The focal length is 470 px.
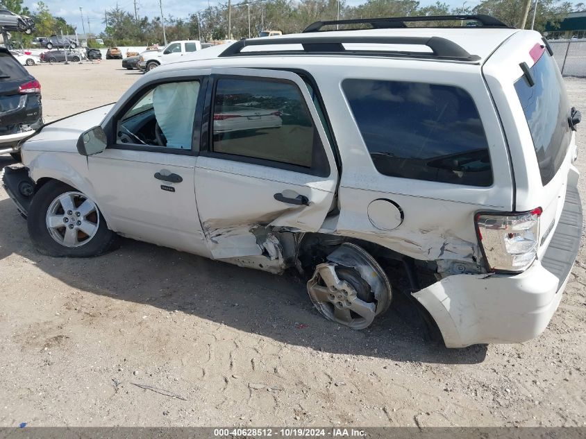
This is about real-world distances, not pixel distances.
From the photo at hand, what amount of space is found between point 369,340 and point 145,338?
63.2 inches

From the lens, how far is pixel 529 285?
261cm

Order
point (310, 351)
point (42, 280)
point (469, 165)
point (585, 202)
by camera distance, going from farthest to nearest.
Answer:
point (585, 202) → point (42, 280) → point (310, 351) → point (469, 165)

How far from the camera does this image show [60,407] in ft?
9.19

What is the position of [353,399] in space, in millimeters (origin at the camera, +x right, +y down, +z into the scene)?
(363, 1079, 2808)

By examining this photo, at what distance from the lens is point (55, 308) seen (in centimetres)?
377

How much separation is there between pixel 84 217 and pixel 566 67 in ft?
76.4

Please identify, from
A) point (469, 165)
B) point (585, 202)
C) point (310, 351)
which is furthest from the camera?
point (585, 202)

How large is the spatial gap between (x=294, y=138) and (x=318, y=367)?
60.0 inches

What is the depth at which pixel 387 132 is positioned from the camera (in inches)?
111

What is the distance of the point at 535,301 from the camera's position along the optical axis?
262cm

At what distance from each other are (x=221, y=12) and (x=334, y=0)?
15.7 meters

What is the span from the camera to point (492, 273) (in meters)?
2.66

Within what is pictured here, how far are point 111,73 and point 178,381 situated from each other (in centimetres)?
2901

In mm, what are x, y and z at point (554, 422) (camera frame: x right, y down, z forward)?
(1447, 1126, 2600)

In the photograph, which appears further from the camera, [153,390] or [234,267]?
[234,267]

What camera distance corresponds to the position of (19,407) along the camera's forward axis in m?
2.79

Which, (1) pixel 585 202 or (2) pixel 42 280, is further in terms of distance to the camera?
(1) pixel 585 202

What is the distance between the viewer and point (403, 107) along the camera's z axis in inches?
108

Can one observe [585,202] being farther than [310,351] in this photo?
Yes

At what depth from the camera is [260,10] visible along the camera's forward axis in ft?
208

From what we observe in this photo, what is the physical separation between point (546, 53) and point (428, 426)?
2.64 m

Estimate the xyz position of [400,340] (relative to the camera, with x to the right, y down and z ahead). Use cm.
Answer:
(75, 85, 330)
